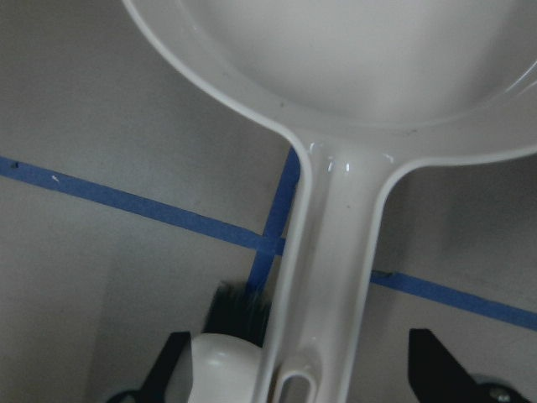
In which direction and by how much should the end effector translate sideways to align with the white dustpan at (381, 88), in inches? 1.7 in right
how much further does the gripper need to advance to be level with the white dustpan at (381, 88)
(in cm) 4.3 cm
